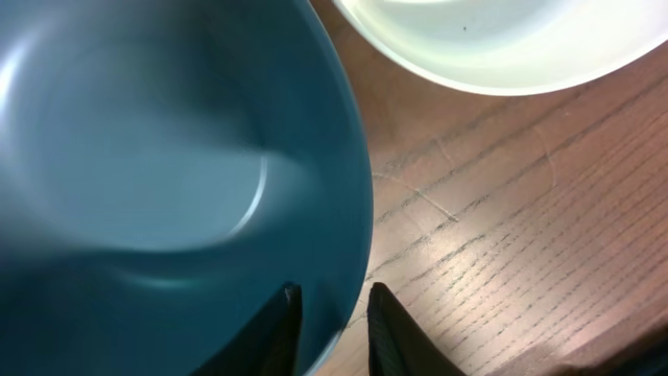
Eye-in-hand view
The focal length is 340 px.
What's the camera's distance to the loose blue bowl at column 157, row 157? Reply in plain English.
That's 13.8 cm.
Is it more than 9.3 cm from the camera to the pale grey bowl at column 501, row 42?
yes
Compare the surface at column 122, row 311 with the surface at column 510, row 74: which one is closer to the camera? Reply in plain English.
The surface at column 510, row 74, it seems.
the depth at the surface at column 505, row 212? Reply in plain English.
Somewhere near 15.1 cm.
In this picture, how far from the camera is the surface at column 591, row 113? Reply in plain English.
The camera is 13.7 cm from the surface at column 591, row 113.
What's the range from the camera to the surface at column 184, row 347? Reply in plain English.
About 13.8 cm.
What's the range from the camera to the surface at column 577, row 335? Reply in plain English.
The camera is 17.3 cm from the surface at column 577, row 335.
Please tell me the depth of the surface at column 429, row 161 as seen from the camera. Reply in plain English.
The camera is 14.4 cm from the surface at column 429, row 161.
